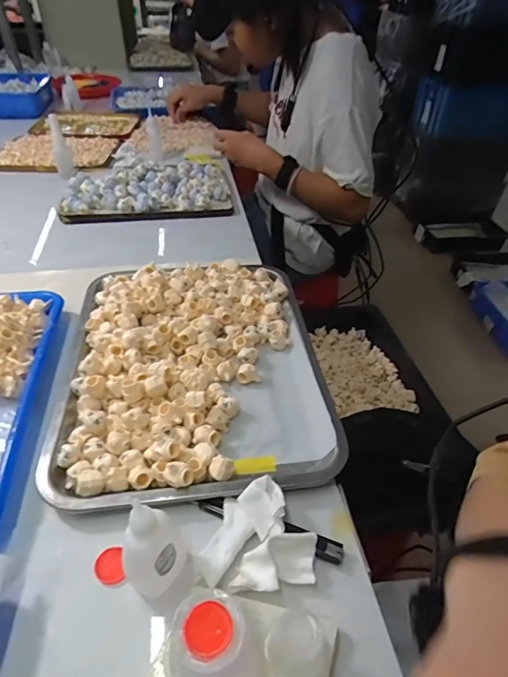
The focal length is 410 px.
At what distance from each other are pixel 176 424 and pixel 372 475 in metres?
0.285

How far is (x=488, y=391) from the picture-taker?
1.652 metres

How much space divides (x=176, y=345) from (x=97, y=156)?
2.128 feet

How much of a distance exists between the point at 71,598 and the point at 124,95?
1.326 m

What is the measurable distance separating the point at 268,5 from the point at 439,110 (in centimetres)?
166.0

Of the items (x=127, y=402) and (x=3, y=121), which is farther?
(x=3, y=121)

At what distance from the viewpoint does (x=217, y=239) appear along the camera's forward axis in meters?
0.708

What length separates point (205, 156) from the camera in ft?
3.175

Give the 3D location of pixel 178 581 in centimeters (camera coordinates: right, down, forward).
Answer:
(-5.3, 17.3, 27.8)

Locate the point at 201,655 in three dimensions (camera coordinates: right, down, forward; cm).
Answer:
(-2.7, 16.1, 19.5)

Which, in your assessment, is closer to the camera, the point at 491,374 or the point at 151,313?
the point at 151,313

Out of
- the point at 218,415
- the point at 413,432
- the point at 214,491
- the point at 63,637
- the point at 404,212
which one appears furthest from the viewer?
the point at 404,212

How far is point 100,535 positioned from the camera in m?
0.306

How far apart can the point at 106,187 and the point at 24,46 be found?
3.911 ft

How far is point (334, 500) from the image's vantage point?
0.336 meters

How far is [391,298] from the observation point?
1.931 metres

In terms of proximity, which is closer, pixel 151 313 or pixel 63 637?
pixel 63 637

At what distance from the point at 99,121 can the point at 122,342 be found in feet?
3.138

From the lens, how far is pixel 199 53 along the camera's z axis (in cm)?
189.1

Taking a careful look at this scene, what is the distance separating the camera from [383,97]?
6.273 ft

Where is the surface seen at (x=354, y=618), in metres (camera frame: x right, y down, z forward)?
(0.069, 0.192, 0.266)

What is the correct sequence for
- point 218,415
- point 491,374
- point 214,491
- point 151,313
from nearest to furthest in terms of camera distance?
1. point 214,491
2. point 218,415
3. point 151,313
4. point 491,374

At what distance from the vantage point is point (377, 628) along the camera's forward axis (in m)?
0.263
